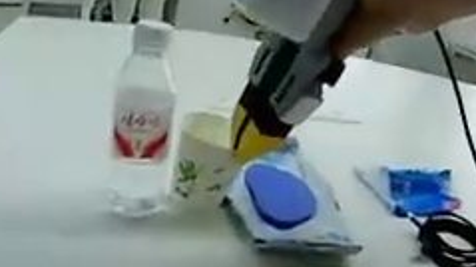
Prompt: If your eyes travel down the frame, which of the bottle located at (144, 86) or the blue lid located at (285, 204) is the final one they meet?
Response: the blue lid

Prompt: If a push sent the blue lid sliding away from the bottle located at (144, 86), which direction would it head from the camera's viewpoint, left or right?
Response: right

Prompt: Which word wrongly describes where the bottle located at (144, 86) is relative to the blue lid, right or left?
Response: right

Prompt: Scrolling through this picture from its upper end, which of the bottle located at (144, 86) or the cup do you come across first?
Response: the bottle

